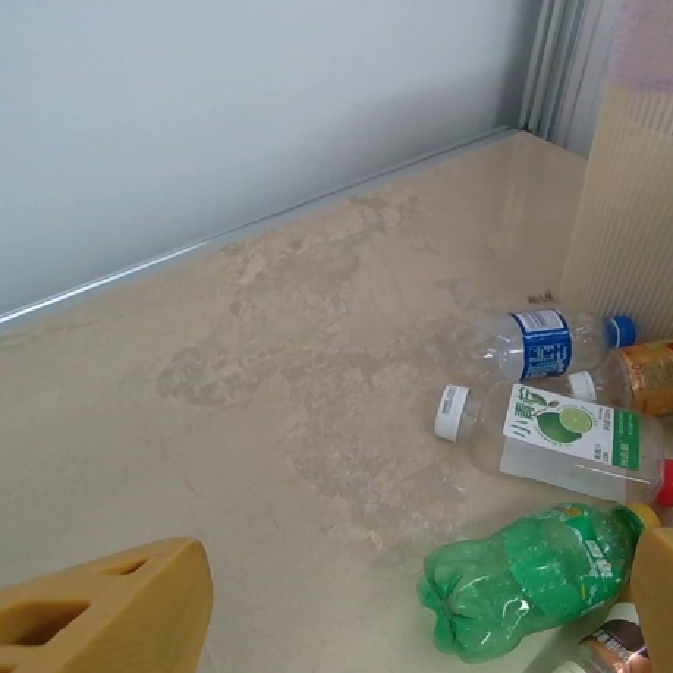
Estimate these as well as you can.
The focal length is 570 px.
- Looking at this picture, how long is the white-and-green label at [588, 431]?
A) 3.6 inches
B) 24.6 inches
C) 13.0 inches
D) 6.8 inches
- A) 3.6 inches
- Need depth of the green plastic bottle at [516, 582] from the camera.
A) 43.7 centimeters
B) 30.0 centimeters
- B) 30.0 centimeters
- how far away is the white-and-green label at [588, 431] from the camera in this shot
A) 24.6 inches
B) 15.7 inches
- B) 15.7 inches
